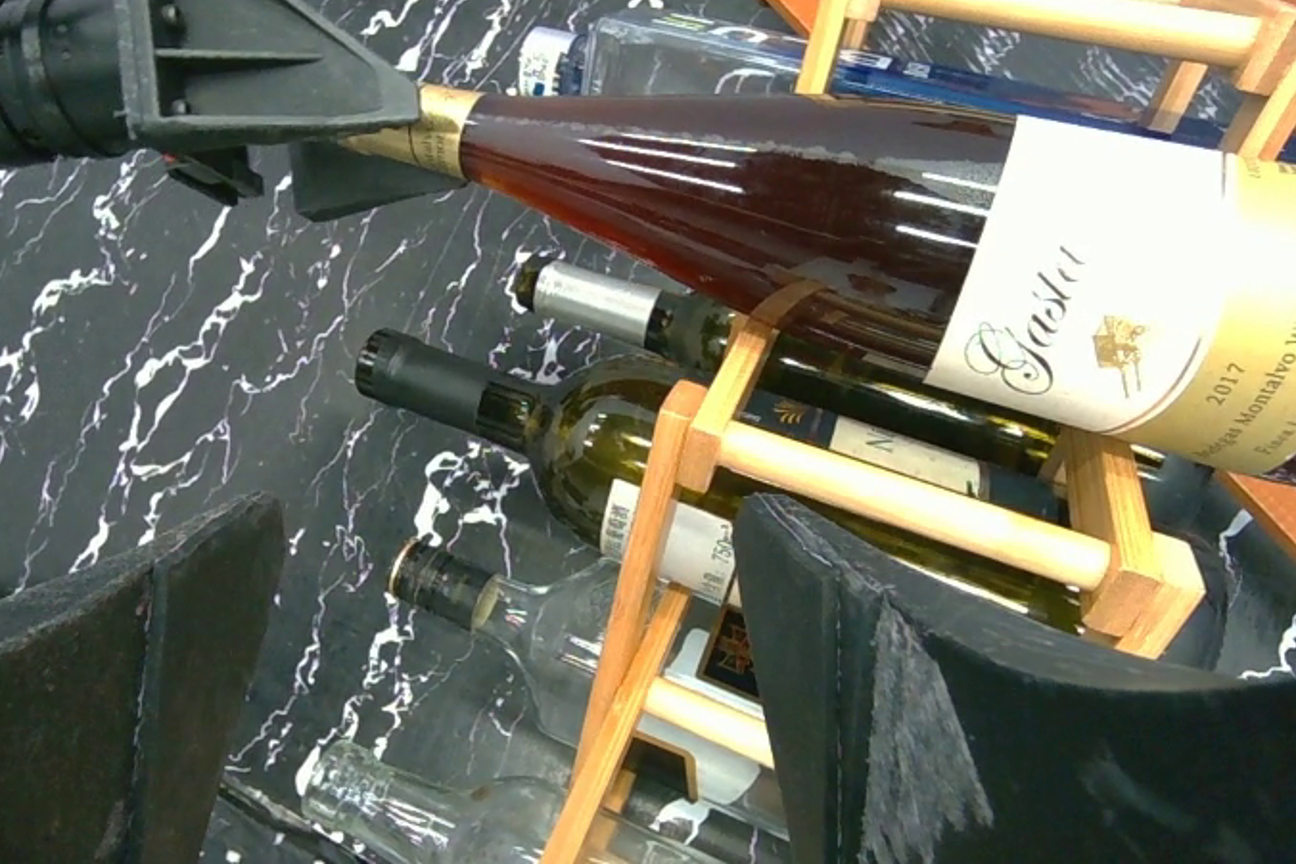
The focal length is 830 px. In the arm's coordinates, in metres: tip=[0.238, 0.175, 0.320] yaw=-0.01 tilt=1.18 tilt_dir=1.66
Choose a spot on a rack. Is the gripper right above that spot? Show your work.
Rack: pixel (1199, 20)
Going straight down, the gripper lands at: (607, 573)
Error right in the image ≈ 0.171 m
Error up in the image ≈ 0.137 m
Image right, in the arm's axes = (cos(yaw), sin(yaw)) = (cos(-0.01), sin(-0.01)) = (1.000, -0.010)
Image up, in the arm's axes = (-sin(yaw), cos(yaw)) = (0.010, 1.000)
Move = error right × image right + error up × image up = 0.171 × (1.000, -0.010) + 0.137 × (0.010, 1.000) = (0.172, 0.135) m
Target = tip + move = (0.238, 0.175) + (0.172, 0.135) = (0.410, 0.310) m
Length of the move = √(0.172² + 0.135²) = 0.219 m
Lined up (within 0.02 m)? 0.219 ≥ 0.02, so no
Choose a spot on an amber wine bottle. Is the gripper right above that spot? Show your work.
Amber wine bottle: pixel (578, 424)
Going straight down, the gripper lands at: (607, 573)
Error right in the image ≈ -0.013 m
Error up in the image ≈ 0.054 m
Image right, in the arm's axes = (cos(yaw), sin(yaw)) = (cos(-0.01), sin(-0.01)) = (1.000, -0.010)
Image up, in the arm's axes = (-sin(yaw), cos(yaw)) = (0.010, 1.000)
Move = error right × image right + error up × image up = -0.013 × (1.000, -0.010) + 0.054 × (0.010, 1.000) = (-0.012, 0.054) m
Target = tip + move = (0.238, 0.175) + (-0.012, 0.054) = (0.226, 0.229) m
Length of the move = √((-0.012)² + 0.054²) = 0.055 m
Lined up (within 0.02 m)? 0.055 ≥ 0.02, so no
